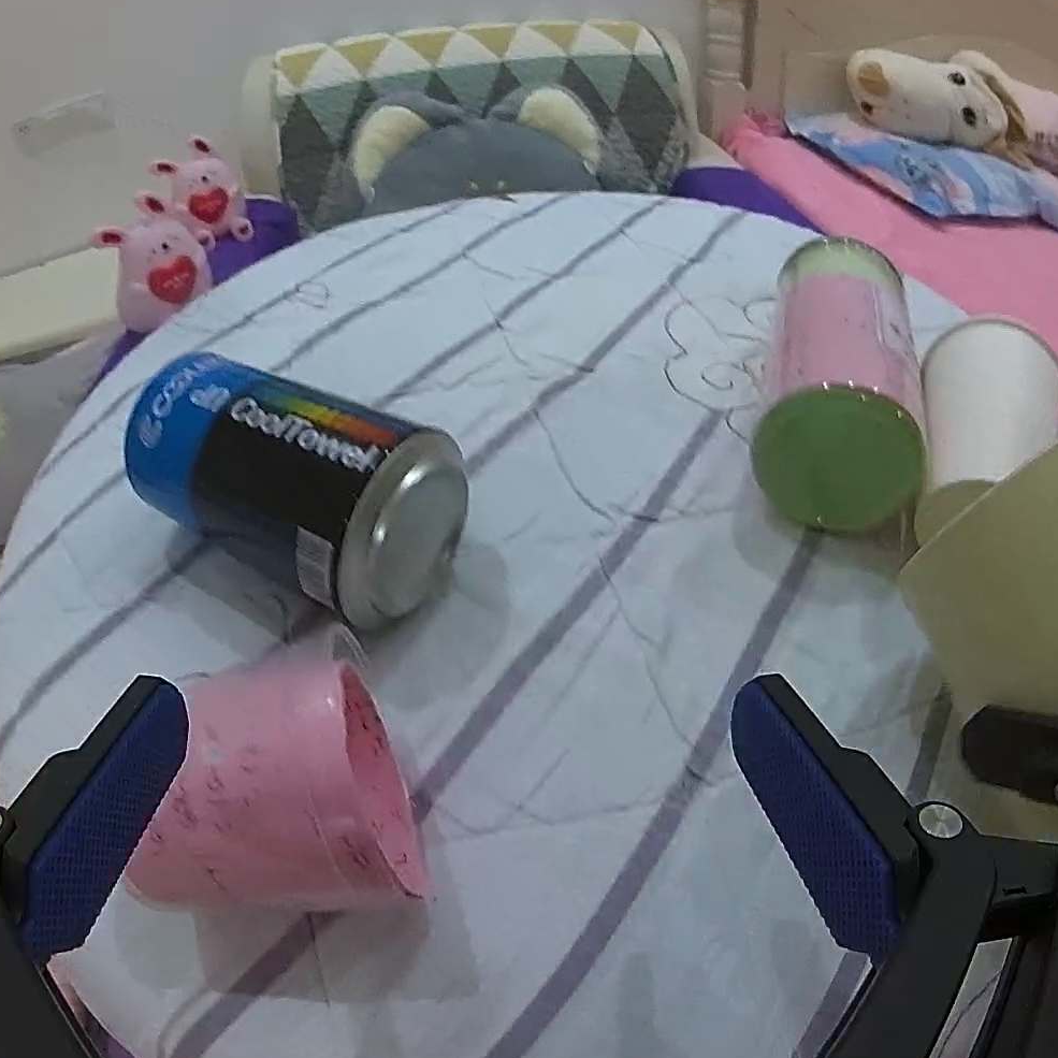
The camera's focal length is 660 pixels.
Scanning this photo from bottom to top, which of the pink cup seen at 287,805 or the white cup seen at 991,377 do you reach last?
the white cup

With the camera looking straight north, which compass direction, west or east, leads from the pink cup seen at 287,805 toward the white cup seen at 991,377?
east

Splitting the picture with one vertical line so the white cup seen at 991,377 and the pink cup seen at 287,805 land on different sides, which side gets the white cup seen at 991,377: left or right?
right

